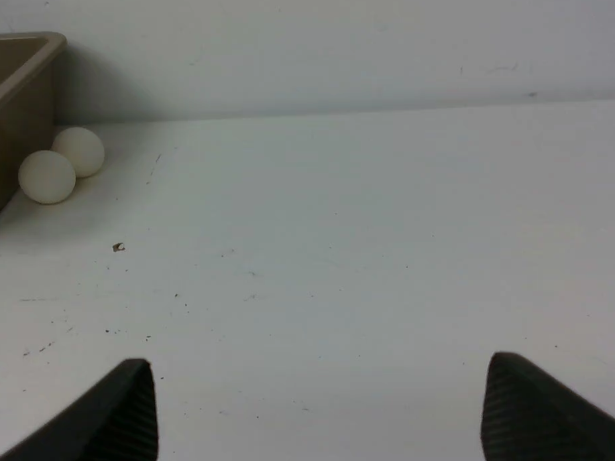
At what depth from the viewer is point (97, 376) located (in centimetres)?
32.3

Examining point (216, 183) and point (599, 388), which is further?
point (216, 183)

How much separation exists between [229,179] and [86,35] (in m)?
0.204

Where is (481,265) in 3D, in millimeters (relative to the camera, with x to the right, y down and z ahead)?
(107, 21, 376)

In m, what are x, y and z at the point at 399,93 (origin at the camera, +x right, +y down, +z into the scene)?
(0.087, -0.130, 0.579)

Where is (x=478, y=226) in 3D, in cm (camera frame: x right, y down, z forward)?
(11.5, -0.2, 41.0)

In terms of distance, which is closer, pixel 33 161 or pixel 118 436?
pixel 118 436

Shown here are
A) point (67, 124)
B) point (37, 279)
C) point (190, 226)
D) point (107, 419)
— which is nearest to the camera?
point (107, 419)

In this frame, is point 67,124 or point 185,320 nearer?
point 185,320

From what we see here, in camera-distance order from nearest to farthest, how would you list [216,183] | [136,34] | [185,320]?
[185,320] < [216,183] < [136,34]

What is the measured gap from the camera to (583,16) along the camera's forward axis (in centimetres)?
53.3

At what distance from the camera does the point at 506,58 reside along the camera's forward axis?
557mm

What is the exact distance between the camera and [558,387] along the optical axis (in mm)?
101

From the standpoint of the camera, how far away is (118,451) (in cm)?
9.7

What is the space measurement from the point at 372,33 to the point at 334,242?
0.234 metres

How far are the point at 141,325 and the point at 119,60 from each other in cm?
31.1

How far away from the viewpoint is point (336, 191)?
460mm

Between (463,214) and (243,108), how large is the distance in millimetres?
263

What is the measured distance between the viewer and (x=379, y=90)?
0.578 m

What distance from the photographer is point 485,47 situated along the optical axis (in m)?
0.551

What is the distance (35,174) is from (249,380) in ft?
0.814

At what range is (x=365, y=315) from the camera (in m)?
0.346

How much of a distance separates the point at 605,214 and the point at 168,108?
0.397 m
